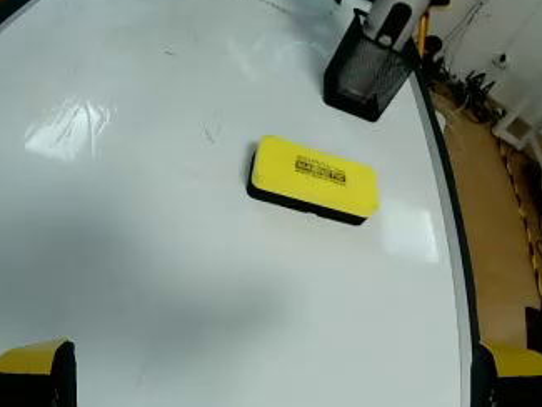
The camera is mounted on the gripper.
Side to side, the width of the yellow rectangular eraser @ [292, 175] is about 2 inches.
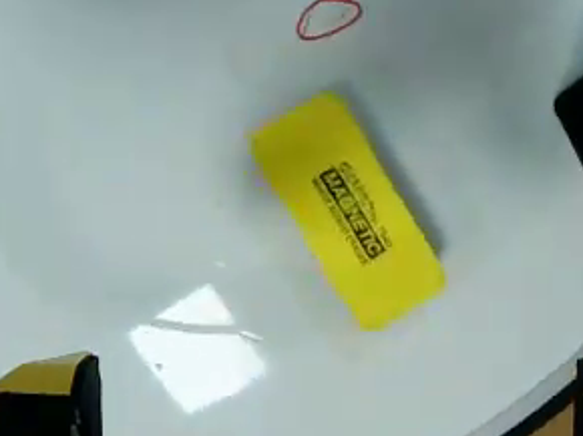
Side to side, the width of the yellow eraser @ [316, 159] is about 2 inches.
